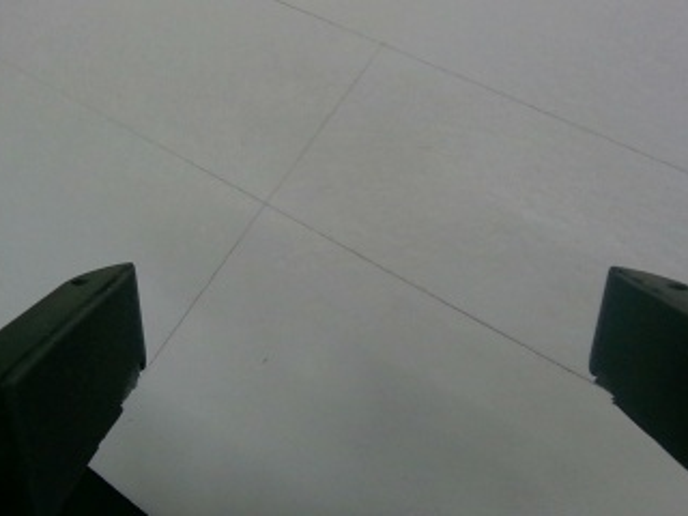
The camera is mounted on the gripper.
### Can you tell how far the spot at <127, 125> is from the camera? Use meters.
0.197 m

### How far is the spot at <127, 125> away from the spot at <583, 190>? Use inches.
7.4 in

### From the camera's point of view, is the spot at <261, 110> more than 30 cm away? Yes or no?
no

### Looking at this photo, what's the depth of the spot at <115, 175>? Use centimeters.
18.9 cm

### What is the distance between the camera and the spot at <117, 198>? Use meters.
0.185 m

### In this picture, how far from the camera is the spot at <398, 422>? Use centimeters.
15.6 cm

